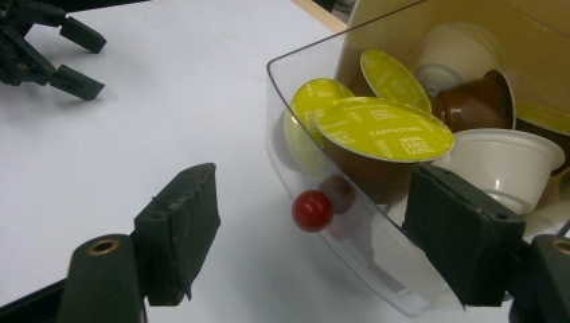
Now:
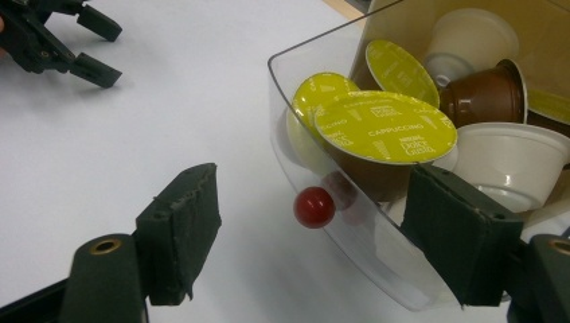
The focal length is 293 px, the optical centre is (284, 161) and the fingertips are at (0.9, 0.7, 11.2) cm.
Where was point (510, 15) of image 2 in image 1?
[496, 28]
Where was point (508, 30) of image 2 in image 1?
[494, 43]
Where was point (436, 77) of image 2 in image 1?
[427, 87]
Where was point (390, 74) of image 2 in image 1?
[384, 82]
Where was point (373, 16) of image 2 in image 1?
[362, 28]
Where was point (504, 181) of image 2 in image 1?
[494, 185]
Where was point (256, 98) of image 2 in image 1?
[243, 110]
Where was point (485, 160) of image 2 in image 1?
[477, 165]
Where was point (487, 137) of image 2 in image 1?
[478, 143]
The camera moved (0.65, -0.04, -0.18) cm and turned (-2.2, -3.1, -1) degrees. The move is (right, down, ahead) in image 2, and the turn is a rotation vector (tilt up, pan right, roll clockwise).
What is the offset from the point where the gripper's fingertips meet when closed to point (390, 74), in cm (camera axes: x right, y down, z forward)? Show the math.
In image 1: (384, 82)
Lens distortion: small
Corrected for the turn = (384, 82) rotated by (2.2, 3.1, 1) degrees = (405, 70)
Disparity in x = 405 - 390 = 15 px
Pixels from centre = 405 - 284 = 121 px
Depth = (focal length × move right - pixels from centre × move ahead) / disparity = (293 × 0.65 - 121 × (-0.18)) / 15 = (190.45 - (-21.78)) / 15 = 212.23 / 15 = 14.1 cm
Right of the camera = (x - centre x) × depth / focal length = (390 - 284) × 14.1 / 293 = 5.1 cm
Down from the camera = (y - centre y) × depth / focal length = (74 - 161) × 14.1 / 293 = -4.2 cm
Offset = (right, down, depth) - fingertips = (5.1, -4.2, 14.1) - (0.9, 0.7, 11.2) = (4.2, -4.9, 2.9) cm
Between the fingers? no
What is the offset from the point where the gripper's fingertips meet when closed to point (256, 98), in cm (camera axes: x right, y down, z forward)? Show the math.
In image 1: (243, 110)
Lens distortion: small
Corrected for the turn = (243, 110) rotated by (2.2, 3.1, 1) degrees = (260, 98)
Disparity in x = 260 - 256 = 4 px, too small to triangulate
Depth ≈ 33.3 cm
Right of the camera = (x - centre x) × depth / focal length = (256 - 284) × 33.3 / 293 = -3.2 cm
Down from the camera = (y - centre y) × depth / focal length = (98 - 161) × 33.3 / 293 = -7.2 cm
Offset = (right, down, depth) - fingertips = (-3.2, -7.2, 33.3) - (0.9, 0.7, 11.2) = (-4.1, -7.9, 22.1) cm
Between the fingers? no
